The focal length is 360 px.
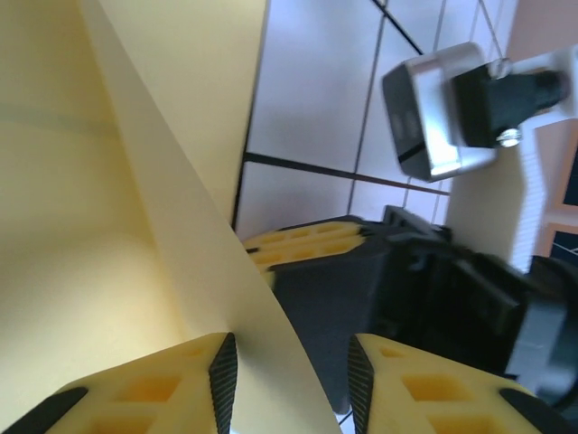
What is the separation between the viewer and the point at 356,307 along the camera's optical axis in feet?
0.37

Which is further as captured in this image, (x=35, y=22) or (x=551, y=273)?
(x=551, y=273)

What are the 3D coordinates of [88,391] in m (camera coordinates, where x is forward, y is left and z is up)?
(0.064, 0.036, -0.031)

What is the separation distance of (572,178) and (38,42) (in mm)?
646

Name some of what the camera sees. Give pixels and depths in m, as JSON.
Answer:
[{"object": "paper", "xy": [108, 226], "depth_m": 0.109}]

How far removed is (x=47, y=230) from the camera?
9.5cm

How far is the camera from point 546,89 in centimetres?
10.3

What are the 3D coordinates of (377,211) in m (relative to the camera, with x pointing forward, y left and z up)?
(0.266, -0.067, 0.006)

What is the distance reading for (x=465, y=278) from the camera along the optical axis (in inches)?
4.39

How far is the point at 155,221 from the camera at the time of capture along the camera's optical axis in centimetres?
11.7

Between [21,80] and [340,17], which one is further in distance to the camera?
[340,17]

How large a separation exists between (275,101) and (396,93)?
53 mm

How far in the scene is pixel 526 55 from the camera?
545 millimetres

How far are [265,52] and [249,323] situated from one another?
106 mm

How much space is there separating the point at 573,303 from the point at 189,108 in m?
0.14

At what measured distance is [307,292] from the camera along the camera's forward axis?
11.3cm

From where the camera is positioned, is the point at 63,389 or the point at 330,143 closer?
the point at 63,389

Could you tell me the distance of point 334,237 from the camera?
5.36 inches
